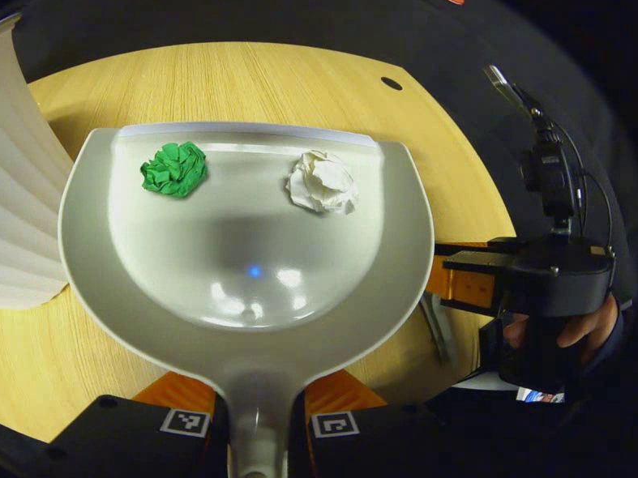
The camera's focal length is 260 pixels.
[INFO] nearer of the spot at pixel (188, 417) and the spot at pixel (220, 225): spot at pixel (188, 417)
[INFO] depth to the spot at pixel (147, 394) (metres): 0.067
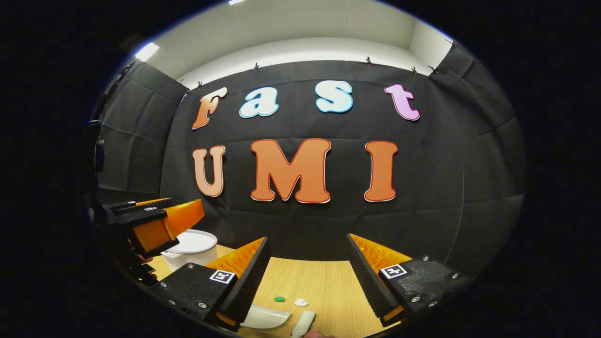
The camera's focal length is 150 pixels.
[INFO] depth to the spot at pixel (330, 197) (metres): 0.580
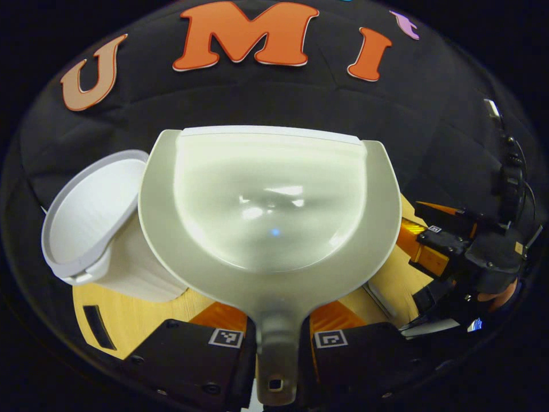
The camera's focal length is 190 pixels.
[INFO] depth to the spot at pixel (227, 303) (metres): 0.094
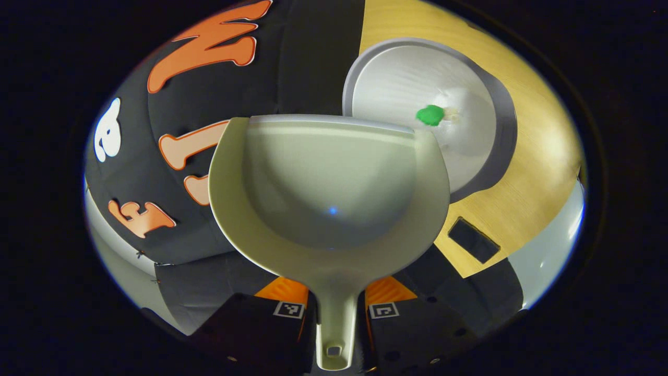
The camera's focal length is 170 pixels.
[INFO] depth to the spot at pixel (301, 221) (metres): 0.152
